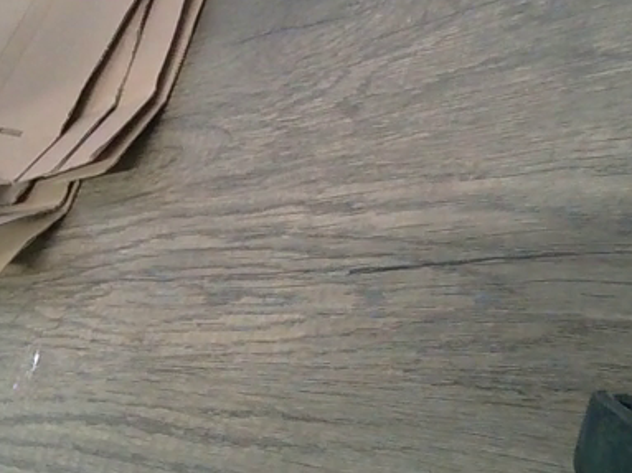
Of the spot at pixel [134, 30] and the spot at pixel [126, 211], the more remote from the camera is the spot at pixel [134, 30].
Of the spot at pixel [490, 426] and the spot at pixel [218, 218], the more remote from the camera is the spot at pixel [218, 218].
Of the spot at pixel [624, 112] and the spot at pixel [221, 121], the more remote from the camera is the spot at pixel [221, 121].
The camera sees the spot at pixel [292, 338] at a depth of 239 mm.
